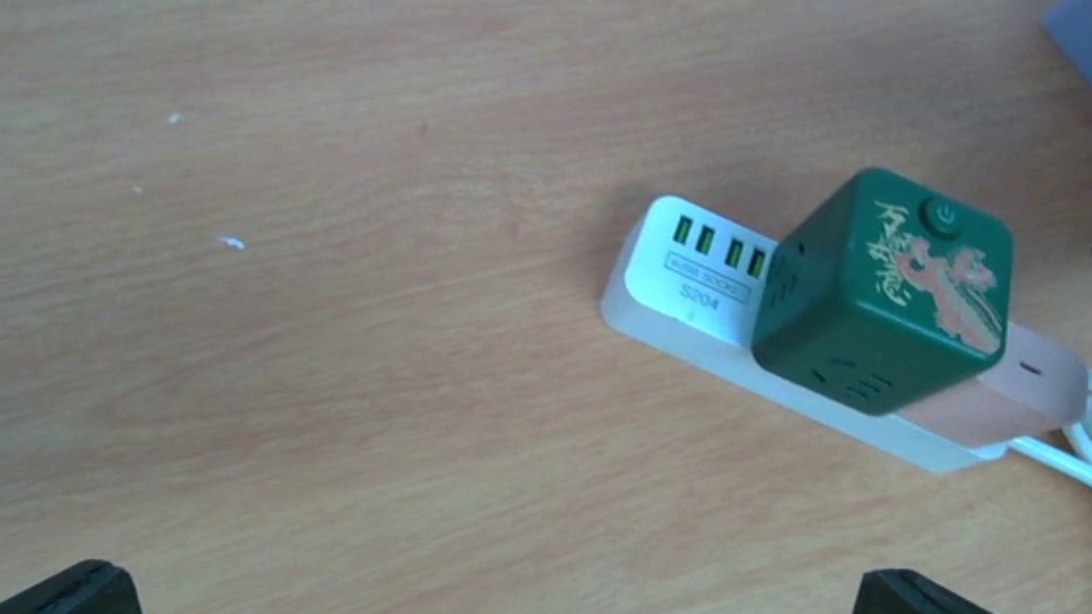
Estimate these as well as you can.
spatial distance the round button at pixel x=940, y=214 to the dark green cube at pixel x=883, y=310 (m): 0.04
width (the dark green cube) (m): 0.08
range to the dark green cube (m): 0.22
